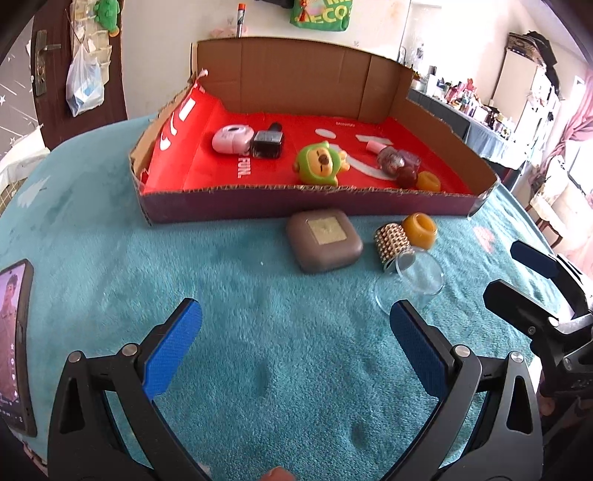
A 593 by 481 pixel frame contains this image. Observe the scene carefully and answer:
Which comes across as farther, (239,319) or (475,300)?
(475,300)

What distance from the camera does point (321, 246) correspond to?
0.491 feet

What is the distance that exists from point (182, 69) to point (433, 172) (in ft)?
4.502

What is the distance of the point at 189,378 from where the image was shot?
97 millimetres

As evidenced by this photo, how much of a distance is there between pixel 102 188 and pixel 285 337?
0.249 meters

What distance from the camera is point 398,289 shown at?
15.4 cm

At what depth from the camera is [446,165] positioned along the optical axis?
10.42 inches

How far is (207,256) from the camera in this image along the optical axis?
0.499 feet

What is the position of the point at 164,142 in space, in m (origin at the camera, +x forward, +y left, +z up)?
(0.183, 0.126, 0.091)

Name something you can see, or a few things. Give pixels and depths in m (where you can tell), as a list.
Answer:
- clear glass cup (411, 283)
- teal blanket (111, 241): 0.146 m
- black bottle (268, 143): 0.231 m
- pink round gadget (232, 139): 0.225 m
- studded gold cylinder (394, 242): 0.157 m
- brown square case (324, 239): 0.154 m

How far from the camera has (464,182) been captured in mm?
237

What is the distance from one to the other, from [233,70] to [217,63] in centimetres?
3.0

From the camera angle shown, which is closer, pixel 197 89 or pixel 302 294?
pixel 302 294

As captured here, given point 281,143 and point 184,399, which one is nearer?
point 184,399

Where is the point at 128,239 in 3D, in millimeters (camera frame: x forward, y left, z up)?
(149, 134, -3)

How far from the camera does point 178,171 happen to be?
7.28 inches

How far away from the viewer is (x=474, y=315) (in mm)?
141

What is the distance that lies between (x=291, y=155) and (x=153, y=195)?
16.5cm
